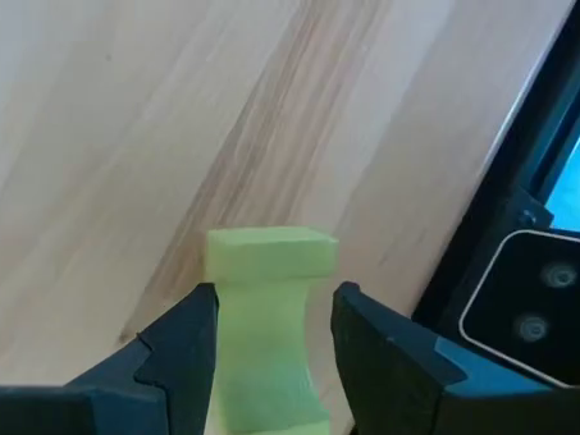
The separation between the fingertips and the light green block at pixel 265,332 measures 1.0 cm.
